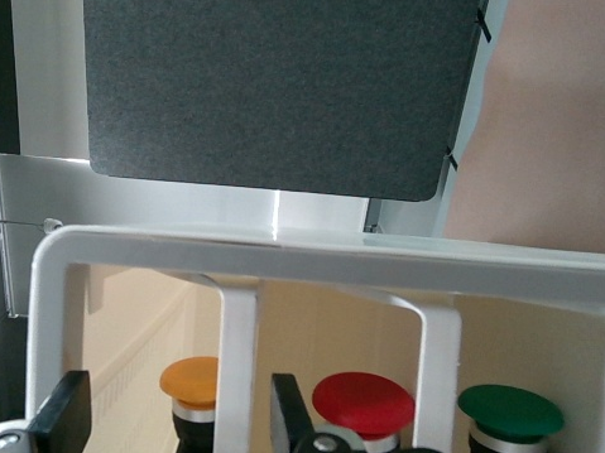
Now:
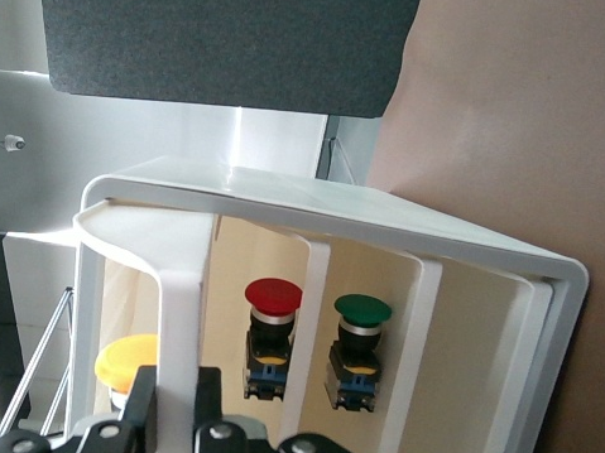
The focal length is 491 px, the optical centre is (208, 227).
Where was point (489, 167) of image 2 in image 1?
out of view
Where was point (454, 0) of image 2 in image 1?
out of view
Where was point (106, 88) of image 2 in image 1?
[144, 171]
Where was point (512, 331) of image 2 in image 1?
out of view
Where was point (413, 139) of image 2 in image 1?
[509, 173]
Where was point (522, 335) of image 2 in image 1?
out of view
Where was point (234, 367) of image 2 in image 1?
out of view
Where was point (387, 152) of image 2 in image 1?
[467, 198]
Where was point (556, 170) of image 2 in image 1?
out of view
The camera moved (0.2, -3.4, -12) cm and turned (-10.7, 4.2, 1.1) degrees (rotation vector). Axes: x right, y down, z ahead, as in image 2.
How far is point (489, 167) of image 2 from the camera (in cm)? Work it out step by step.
In image 1: out of view, so can't triangulate
Depth by eye ≈ 39.6 cm
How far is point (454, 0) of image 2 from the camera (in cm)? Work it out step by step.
In image 1: out of view, so can't triangulate
Depth by eye ≈ 49.1 cm
